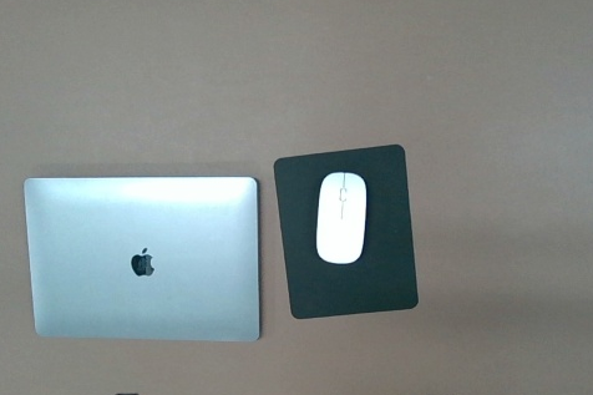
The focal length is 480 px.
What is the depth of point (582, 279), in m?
0.604
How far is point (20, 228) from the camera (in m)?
0.628
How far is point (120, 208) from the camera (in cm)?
61.0
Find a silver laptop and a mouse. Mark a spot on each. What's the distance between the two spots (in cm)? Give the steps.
Silver laptop: pixel (138, 257), depth ≈ 61.7 cm
Mouse: pixel (343, 190), depth ≈ 58.9 cm
Offset across the image ≈ 27.3 cm
Depth offset = 61.7 - 58.9 = 2.8 cm
Straight-line distance = √(offset across the image² + depth offset²) = √(27.3² + 2.8²) = 27.4 cm
